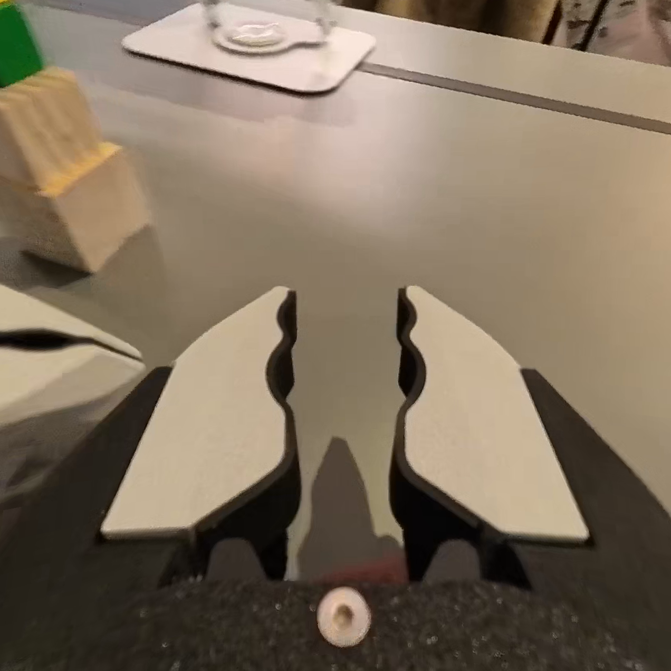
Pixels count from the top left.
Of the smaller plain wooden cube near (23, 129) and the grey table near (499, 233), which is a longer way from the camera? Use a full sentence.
Between the grey table near (499, 233) and the smaller plain wooden cube near (23, 129), the one that lies farther from the camera is the grey table.
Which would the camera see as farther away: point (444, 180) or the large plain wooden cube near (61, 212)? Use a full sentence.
For point (444, 180) versus the large plain wooden cube near (61, 212), the deeper object is point (444, 180).
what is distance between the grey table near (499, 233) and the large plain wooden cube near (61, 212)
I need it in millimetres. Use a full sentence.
As the crow flies, the grey table near (499, 233) to the large plain wooden cube near (61, 212) is 251 mm.
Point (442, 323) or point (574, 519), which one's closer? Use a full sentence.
Of the two, point (574, 519) and point (442, 323), the one nearest the camera is point (574, 519).
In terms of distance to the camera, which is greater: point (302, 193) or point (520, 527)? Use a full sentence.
Checking point (302, 193) against point (520, 527), the farther from the camera turns out to be point (302, 193).
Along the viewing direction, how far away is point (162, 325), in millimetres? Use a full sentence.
The image puts point (162, 325) at a depth of 220 mm.
